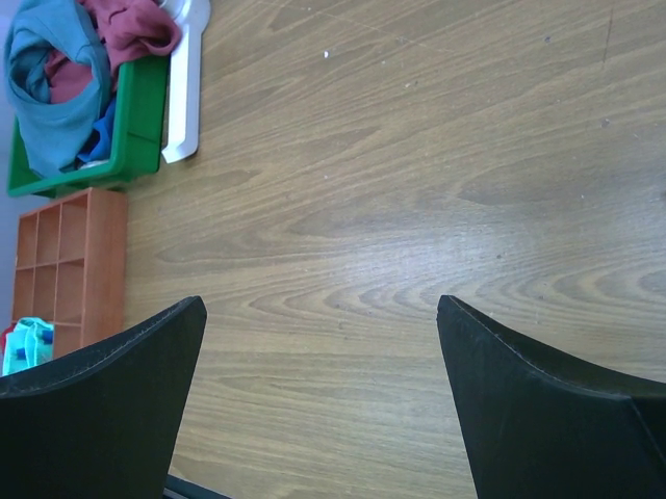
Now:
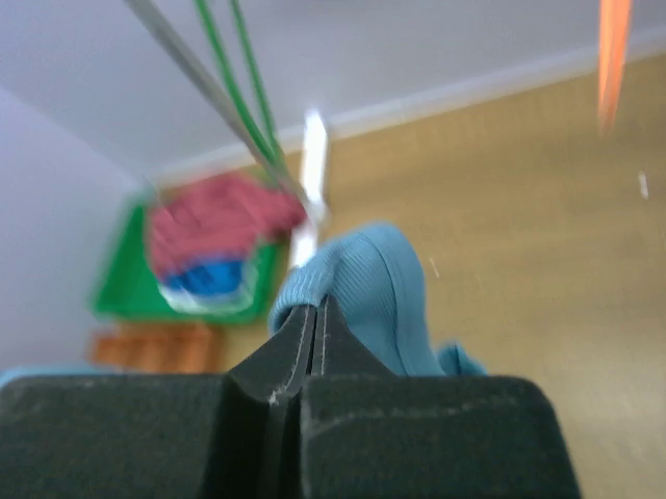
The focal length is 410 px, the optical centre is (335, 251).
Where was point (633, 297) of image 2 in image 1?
[630, 28]
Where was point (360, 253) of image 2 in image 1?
moved
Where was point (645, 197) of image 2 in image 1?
out of view
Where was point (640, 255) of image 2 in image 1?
out of view
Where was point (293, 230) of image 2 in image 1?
[168, 48]
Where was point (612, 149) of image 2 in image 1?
out of view
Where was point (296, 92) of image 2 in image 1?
out of view
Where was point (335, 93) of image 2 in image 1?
out of view
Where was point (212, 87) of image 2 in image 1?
out of view
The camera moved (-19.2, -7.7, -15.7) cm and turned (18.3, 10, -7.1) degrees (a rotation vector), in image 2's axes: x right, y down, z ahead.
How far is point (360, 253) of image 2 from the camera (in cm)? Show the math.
Same point in image 1: it moved, so can't triangulate
Depth ≈ 16.5 cm
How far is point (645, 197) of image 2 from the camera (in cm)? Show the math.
Same point in image 1: out of view, so can't triangulate
Depth ≈ 48.0 cm
